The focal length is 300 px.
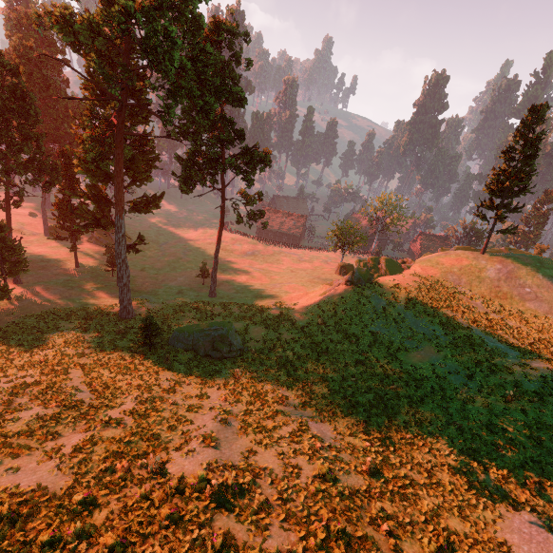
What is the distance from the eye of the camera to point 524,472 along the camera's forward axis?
14124 millimetres

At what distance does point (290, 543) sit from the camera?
8.91 metres

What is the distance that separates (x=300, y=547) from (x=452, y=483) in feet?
29.0

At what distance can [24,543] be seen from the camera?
8.15 meters

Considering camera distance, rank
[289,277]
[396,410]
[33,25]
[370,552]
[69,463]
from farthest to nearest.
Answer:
[289,277] > [33,25] > [396,410] > [69,463] > [370,552]

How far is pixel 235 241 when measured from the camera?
229 ft

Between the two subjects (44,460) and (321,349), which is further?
(321,349)

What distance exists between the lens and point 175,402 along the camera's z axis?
1709 centimetres

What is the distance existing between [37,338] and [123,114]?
20.7 metres

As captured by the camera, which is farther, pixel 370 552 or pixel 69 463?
pixel 69 463

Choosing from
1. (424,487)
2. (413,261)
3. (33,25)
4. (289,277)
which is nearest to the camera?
(424,487)

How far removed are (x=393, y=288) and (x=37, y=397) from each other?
2987 centimetres

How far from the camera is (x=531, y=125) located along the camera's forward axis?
107 feet

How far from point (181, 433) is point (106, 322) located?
20.2 meters

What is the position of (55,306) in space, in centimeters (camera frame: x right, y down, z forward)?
(-2391, 331, 3276)

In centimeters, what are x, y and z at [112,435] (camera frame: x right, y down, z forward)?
(-717, 699, 1311)

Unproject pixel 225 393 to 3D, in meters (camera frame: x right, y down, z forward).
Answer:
(-3.20, 7.41, 18.91)

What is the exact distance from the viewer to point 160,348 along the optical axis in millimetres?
24987

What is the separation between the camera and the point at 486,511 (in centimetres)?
1205

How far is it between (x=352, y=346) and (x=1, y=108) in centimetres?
4039

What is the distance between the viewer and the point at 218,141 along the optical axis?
31.4m

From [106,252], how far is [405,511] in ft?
172

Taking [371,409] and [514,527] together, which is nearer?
[514,527]
